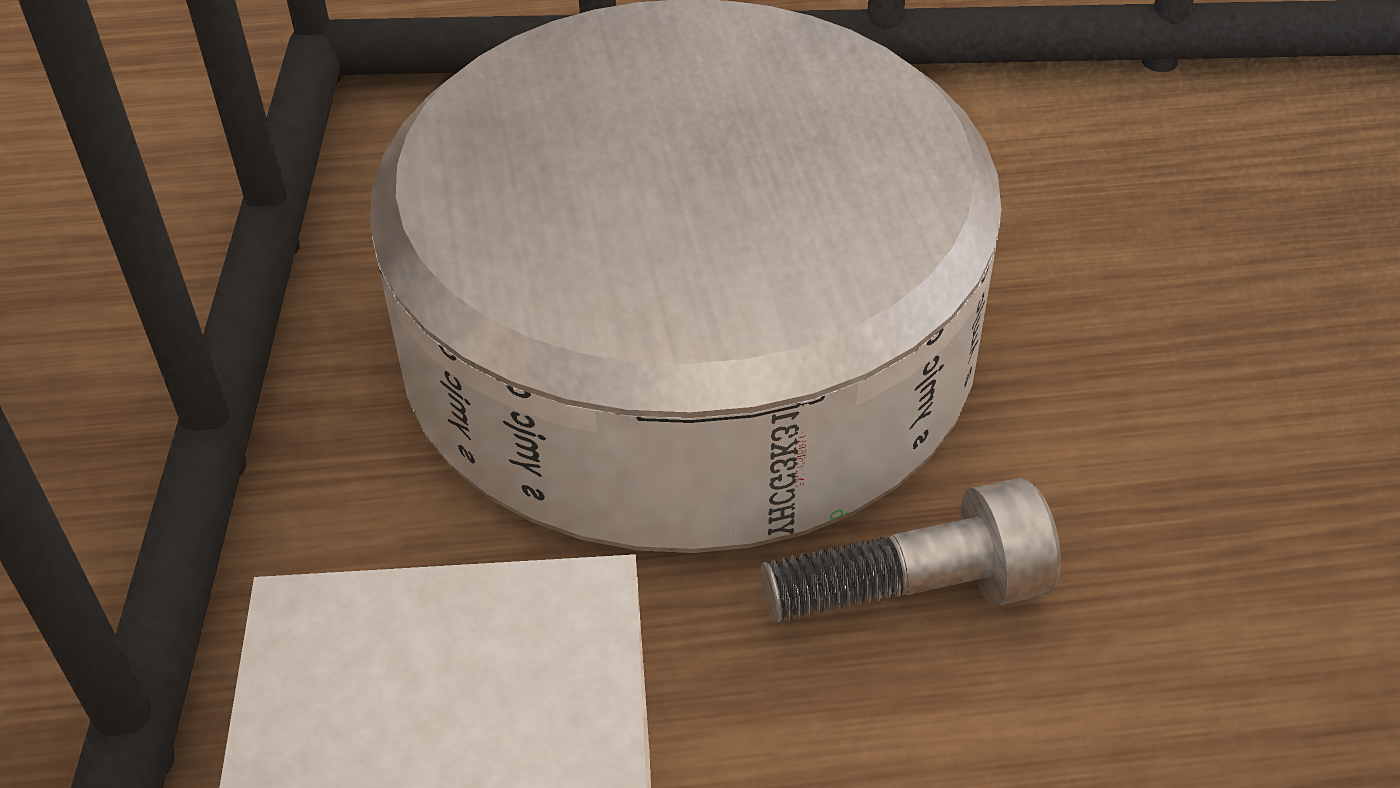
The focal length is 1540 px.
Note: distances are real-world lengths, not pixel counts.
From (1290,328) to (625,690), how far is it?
13.5 cm

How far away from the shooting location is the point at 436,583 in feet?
0.508

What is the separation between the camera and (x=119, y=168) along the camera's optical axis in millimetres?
175

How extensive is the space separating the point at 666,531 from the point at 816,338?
0.109 feet

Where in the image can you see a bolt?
(966, 550)

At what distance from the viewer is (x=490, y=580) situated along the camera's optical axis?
0.508 ft

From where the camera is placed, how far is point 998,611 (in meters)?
0.198

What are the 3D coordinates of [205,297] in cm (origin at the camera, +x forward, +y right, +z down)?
(24.0, -7.7, -1.5)

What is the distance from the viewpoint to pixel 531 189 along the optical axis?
20.3 cm

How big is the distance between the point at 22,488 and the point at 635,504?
0.074m

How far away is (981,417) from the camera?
22.1cm

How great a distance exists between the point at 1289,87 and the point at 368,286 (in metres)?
0.165

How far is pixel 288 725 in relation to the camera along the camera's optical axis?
0.472 ft

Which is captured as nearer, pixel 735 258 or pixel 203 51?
pixel 735 258

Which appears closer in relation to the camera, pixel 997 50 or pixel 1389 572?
pixel 1389 572

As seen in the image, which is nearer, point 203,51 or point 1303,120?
point 203,51

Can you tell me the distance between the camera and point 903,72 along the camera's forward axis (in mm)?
219

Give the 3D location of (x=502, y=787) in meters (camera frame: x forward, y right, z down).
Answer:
(0.139, -0.018, 0.035)
